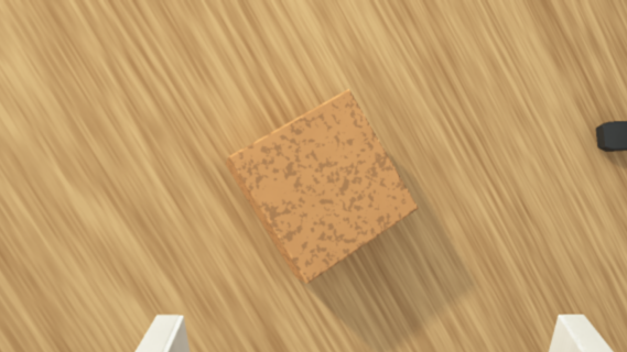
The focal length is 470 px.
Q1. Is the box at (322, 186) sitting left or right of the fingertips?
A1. Left

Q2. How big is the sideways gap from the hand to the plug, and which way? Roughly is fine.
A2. Right: 160 millimetres

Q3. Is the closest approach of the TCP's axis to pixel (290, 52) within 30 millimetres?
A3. Nope

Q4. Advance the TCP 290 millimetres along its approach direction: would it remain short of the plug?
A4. Nope

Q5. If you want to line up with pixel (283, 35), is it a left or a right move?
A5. Left

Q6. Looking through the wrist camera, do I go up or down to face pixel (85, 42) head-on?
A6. Up

